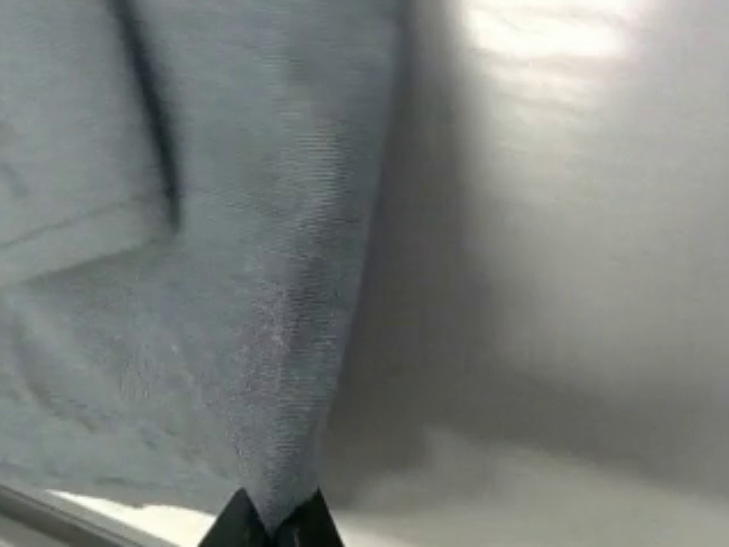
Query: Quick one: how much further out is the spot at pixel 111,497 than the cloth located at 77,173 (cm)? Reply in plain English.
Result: Relative to the cloth located at 77,173, the spot at pixel 111,497 is further back by 5.0 centimeters.
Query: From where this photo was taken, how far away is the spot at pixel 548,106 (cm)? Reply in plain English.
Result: The depth at the spot at pixel 548,106 is 11.6 centimeters.
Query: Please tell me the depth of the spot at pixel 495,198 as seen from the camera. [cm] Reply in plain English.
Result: The spot at pixel 495,198 appears at a camera distance of 12.7 centimeters.
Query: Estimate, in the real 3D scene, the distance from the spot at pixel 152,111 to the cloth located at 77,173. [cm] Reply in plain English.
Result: The distance of the spot at pixel 152,111 from the cloth located at 77,173 is about 1.7 centimeters.
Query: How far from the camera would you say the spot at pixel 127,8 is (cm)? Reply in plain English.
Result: The image puts the spot at pixel 127,8 at a depth of 13.5 centimeters.
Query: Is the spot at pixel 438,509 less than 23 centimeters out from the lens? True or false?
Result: True
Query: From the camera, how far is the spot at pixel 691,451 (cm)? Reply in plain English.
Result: Relative to the camera, the spot at pixel 691,451 sits at a depth of 13.2 centimeters.
